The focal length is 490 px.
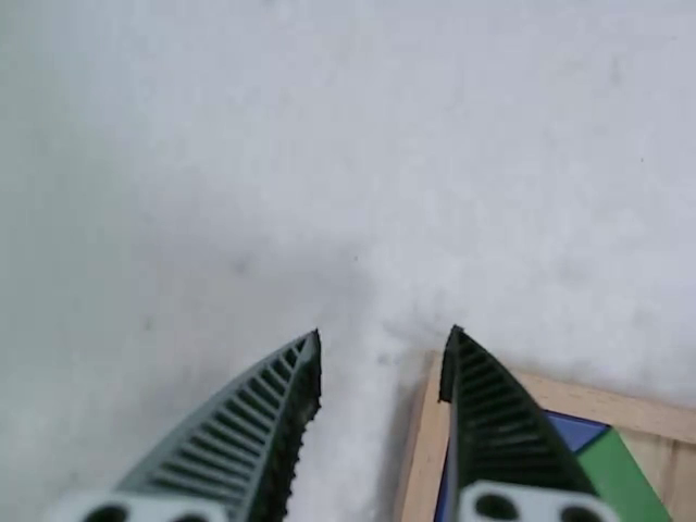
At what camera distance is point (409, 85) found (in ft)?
0.528

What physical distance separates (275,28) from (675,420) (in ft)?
0.575

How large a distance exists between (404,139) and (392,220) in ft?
0.088

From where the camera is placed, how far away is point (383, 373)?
151 millimetres

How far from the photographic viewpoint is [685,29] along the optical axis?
0.175 meters

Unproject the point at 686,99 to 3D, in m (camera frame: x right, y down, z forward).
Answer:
(0.119, -0.057, 0.172)

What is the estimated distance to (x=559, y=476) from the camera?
8.1 cm

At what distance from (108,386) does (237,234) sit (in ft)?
0.188

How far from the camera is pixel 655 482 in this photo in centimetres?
15.6

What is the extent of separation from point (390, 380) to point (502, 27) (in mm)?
123

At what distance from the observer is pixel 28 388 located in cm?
14.0

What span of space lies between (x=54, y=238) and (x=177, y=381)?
5.5cm

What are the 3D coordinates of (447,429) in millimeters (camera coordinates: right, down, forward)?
(29, 48, 142)

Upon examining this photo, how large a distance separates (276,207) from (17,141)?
78 millimetres

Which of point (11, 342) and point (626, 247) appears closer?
point (11, 342)

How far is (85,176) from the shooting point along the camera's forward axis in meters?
0.147

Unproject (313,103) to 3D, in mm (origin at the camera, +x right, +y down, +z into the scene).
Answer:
(-11, -50, 157)

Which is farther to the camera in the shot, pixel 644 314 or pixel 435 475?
pixel 644 314

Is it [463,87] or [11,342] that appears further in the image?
[463,87]

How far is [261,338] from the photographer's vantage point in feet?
0.487

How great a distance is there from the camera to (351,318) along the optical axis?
0.499ft
